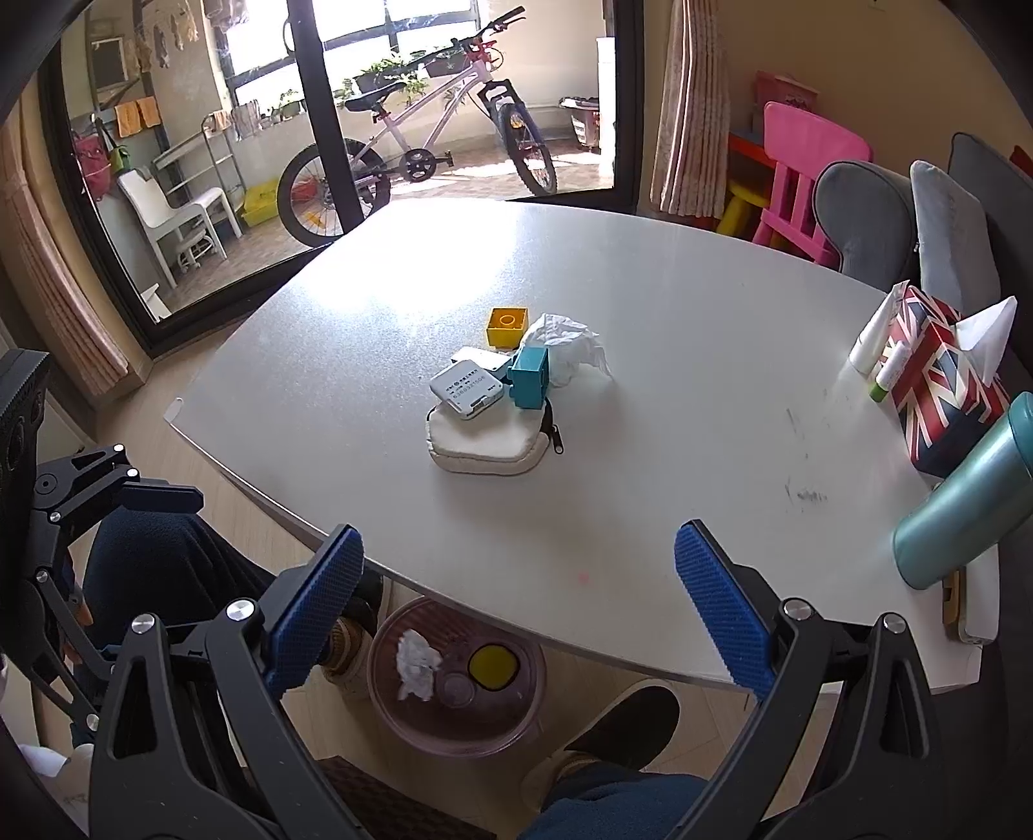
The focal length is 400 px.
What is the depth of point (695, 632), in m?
0.19
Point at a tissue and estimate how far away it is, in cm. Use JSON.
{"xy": [414, 649], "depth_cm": 45.8}
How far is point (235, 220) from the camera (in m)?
1.96
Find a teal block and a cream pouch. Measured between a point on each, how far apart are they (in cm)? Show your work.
Teal block: at (529, 371), depth ≈ 25.7 cm
Cream pouch: at (507, 439), depth ≈ 26.4 cm
Gap in the image plane ≈ 4.6 cm
Depth gap = 26.4 - 25.7 = 0.7 cm
Straight-line distance = √(gap in the image plane² + depth gap²) = √(4.6² + 0.7²) = 4.7 cm
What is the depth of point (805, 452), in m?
0.25
